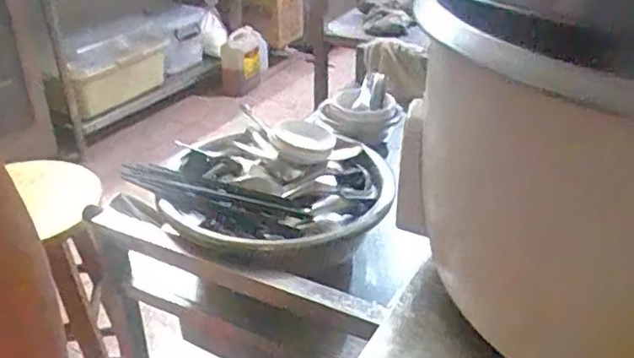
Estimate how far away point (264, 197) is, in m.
0.817
